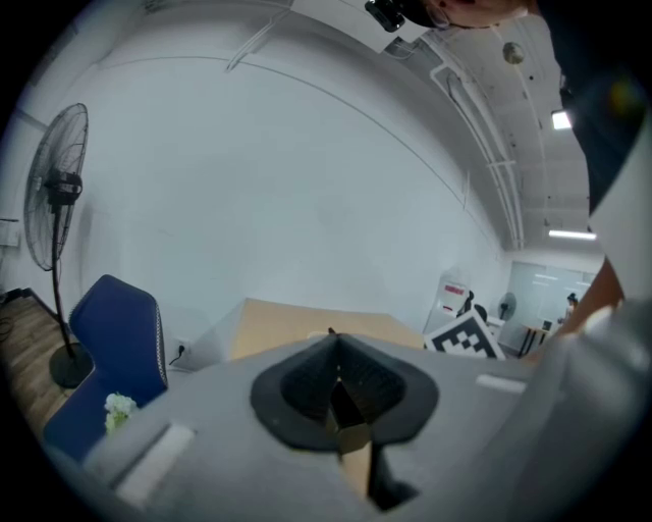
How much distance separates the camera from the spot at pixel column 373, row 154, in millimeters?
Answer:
992 millimeters
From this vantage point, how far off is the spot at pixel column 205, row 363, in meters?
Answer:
0.678 meters
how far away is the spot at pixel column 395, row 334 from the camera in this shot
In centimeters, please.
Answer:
81.2 centimeters
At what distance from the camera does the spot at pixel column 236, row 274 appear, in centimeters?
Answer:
73.4 centimeters
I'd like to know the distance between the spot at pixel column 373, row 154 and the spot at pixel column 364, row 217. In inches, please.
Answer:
19.8 inches
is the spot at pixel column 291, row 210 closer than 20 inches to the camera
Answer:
no
